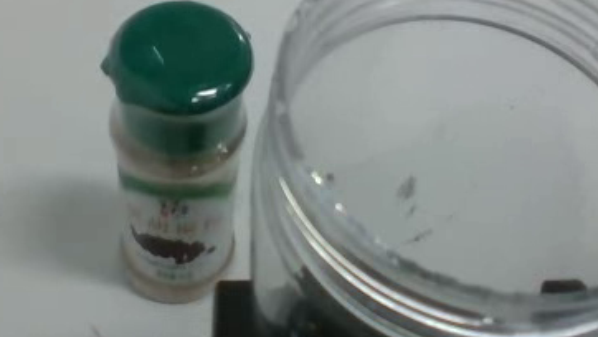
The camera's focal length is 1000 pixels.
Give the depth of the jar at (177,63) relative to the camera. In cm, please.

Roughly 24.8 cm.

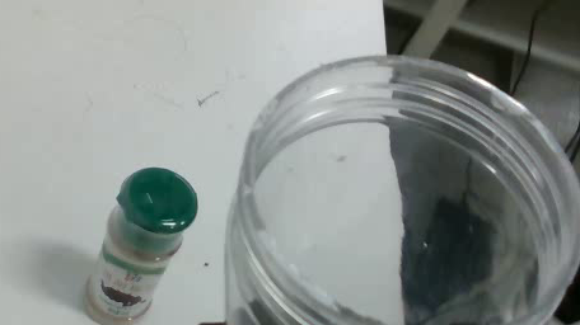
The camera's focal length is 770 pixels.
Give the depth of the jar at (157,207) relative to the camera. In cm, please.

Roughly 35.1 cm.

